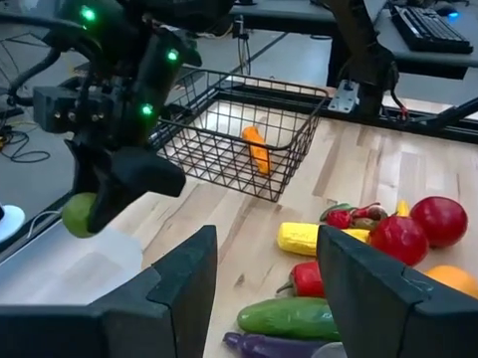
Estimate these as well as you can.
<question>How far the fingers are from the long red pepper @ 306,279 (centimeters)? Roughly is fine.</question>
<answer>29 cm.</answer>
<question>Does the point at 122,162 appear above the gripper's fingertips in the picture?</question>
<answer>Yes.</answer>
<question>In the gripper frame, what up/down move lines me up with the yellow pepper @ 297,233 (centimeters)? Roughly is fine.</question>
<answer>You'd move 15 cm down.</answer>
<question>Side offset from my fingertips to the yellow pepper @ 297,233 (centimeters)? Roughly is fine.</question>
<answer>Close to 7 cm to the right.</answer>
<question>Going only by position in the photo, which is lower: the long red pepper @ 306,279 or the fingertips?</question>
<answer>The long red pepper @ 306,279 is lower in the photo.</answer>
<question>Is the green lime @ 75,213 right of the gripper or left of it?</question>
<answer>Left, I think.</answer>
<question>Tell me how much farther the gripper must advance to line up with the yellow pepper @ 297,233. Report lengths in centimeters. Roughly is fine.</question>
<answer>About 28 cm, forward only.</answer>
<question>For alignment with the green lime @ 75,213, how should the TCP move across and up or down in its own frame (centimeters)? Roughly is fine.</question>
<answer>It's 18 cm to the left and 8 cm down in the gripper's frame.</answer>
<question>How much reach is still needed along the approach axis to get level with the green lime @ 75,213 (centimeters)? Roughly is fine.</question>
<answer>It's 19 cm.</answer>
